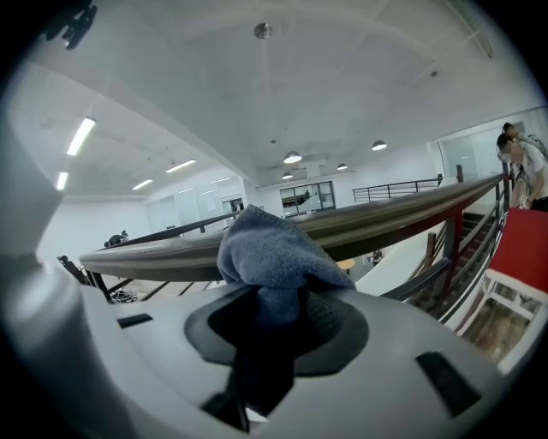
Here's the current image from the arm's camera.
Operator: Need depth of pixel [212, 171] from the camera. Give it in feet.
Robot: 17.5 ft
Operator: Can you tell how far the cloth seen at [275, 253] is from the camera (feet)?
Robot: 0.3 ft
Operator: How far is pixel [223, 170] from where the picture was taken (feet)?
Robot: 17.5 ft
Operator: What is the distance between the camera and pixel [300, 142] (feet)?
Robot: 15.2 ft
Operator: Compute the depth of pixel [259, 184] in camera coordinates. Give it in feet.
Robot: 25.4 ft
